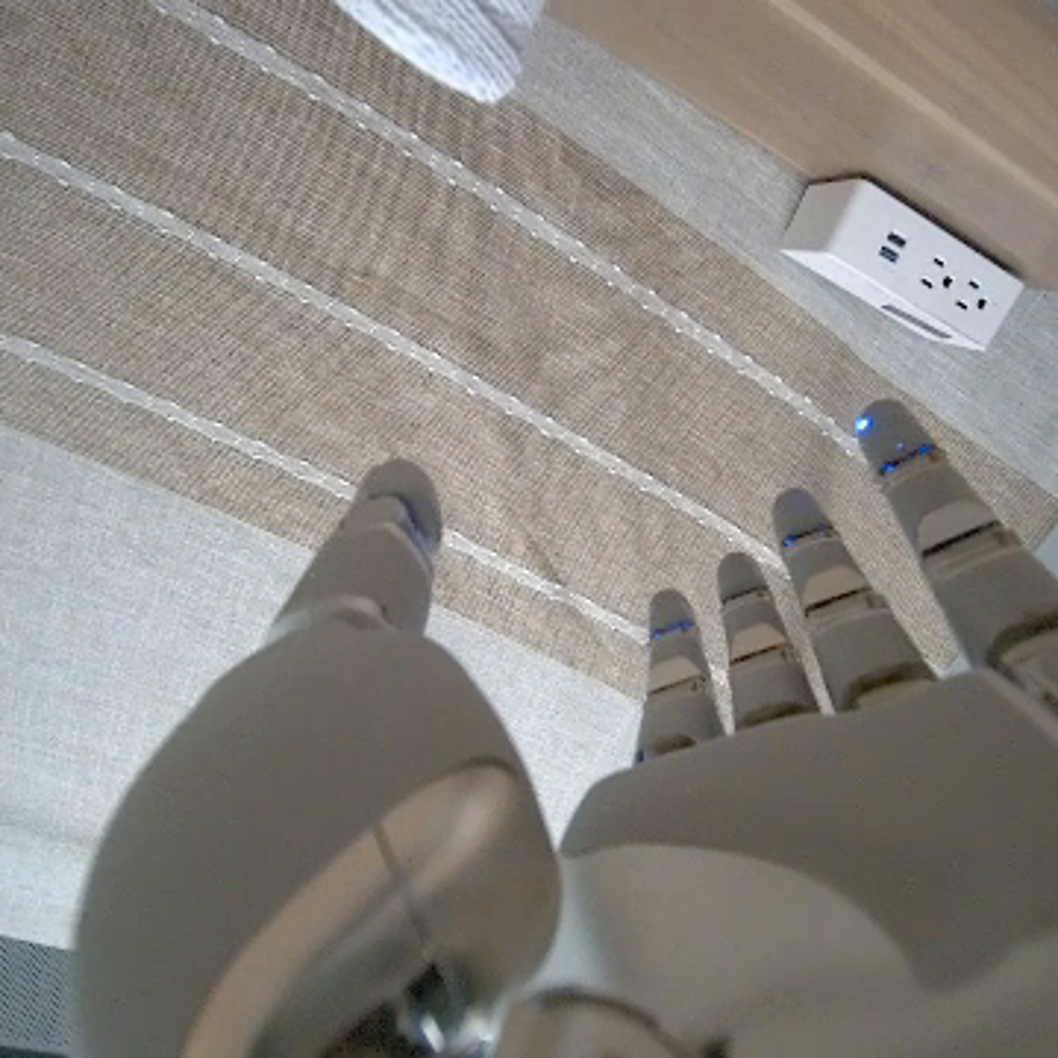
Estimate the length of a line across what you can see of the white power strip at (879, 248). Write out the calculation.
Actual span ≈ 14.8 cm
Edge pixels: (801, 201), (1002, 322)
Apparent span = √((1002 − 801)² + (322 − 201)²) = 235 px
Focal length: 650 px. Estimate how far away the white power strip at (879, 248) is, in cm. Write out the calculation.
Distance = focal length × actual span / apparent span = 650 × 14.8 / 235 = 40.9 cm
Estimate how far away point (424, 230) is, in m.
0.417
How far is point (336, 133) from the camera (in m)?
0.395
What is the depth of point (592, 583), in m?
0.510
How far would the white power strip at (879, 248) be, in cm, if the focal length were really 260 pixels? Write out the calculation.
Distance = focal length × actual span / apparent span = 260 × 14.8 / 235 = 16.4 cm
